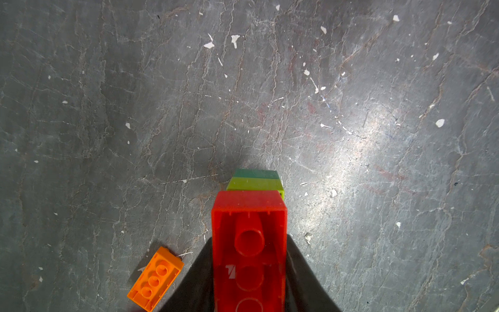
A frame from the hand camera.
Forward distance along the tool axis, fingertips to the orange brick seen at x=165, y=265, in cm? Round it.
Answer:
5 cm.
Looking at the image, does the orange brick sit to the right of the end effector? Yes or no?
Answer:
No.
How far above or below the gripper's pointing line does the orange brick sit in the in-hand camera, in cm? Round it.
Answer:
Down: 10 cm.
